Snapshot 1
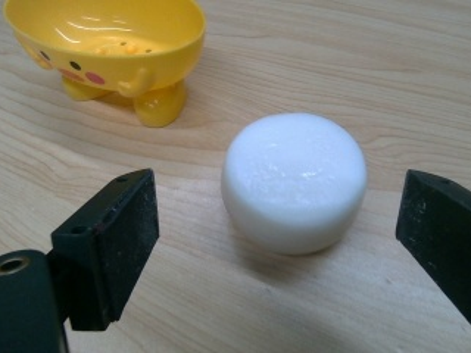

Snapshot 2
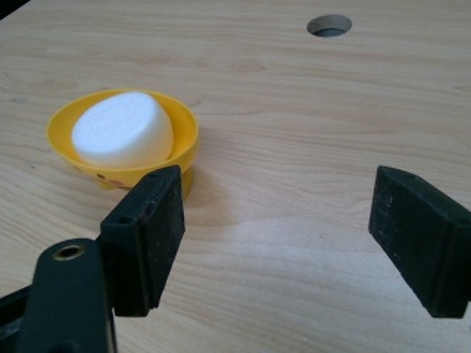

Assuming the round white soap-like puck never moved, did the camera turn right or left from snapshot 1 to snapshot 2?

Right.

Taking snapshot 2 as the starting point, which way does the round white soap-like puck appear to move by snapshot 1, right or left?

Right.

